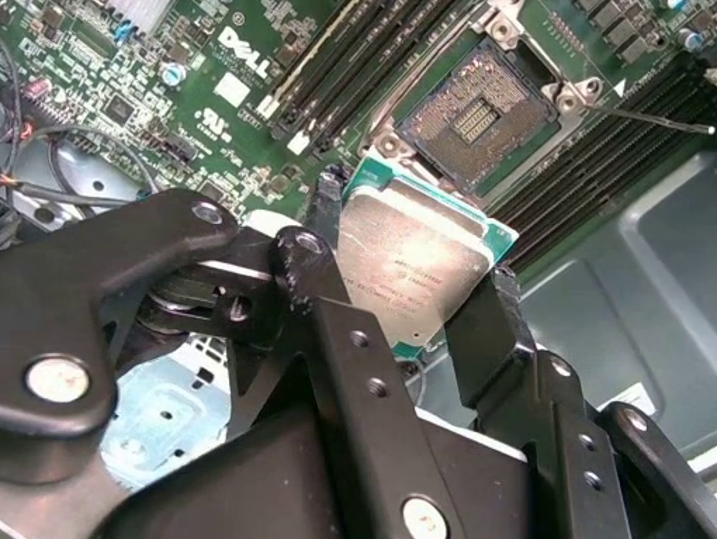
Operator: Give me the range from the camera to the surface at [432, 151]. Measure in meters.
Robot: roughly 0.274 m
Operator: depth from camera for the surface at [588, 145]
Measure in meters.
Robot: roughly 0.268 m
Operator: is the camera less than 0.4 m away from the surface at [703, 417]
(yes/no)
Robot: yes
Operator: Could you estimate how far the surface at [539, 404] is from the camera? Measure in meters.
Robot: roughly 0.107 m
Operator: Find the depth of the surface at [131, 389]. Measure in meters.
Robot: roughly 0.262 m
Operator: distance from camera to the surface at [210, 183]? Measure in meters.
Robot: roughly 0.294 m
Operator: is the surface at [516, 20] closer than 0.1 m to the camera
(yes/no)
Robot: no
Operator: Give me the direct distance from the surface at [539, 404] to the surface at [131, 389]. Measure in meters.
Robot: roughly 0.213 m
